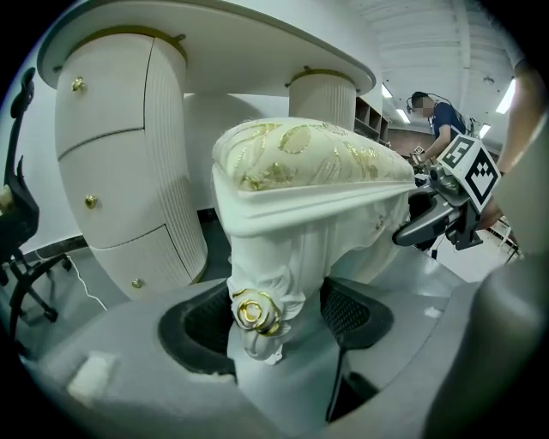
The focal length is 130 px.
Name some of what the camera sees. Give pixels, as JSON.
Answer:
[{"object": "gold rose carving", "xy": [255, 314]}, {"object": "stool", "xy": [301, 171]}]

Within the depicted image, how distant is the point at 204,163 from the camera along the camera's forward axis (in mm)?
862

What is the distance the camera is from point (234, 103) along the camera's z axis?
68.7cm
